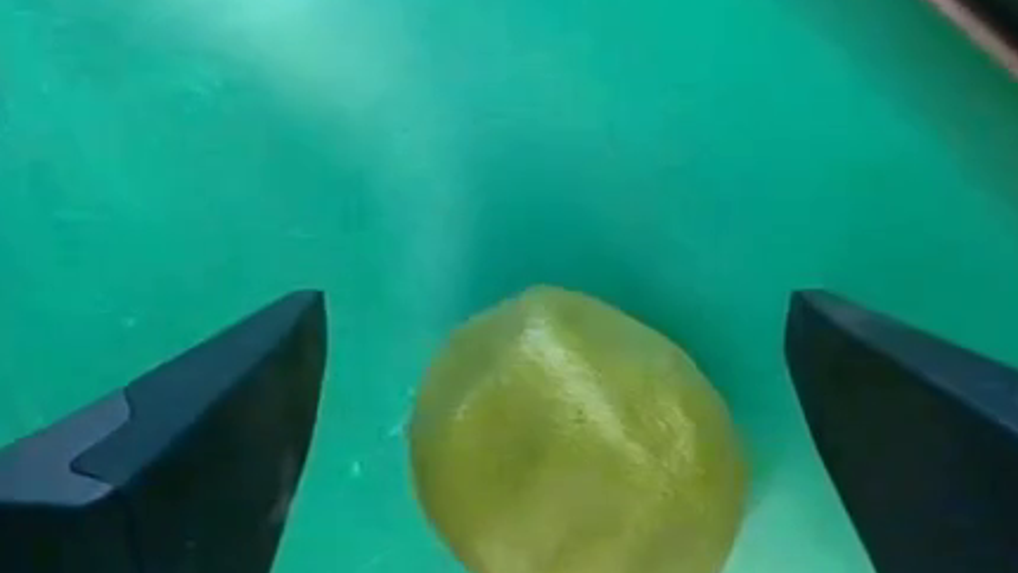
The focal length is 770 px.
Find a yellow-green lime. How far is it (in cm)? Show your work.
Location: (578, 455)
Edge pixels: (469, 571), (687, 354)
Apparent size = √((687 − 469)² + (571 − 354)²) = 308 px
Real size ≈ 4.7 cm
Depth = focal length × real size ÷ apparent size = 770 × 4.7 ÷ 308 = 11.8 cm
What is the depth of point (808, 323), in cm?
10.3
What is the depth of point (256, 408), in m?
0.079
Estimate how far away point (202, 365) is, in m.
0.077
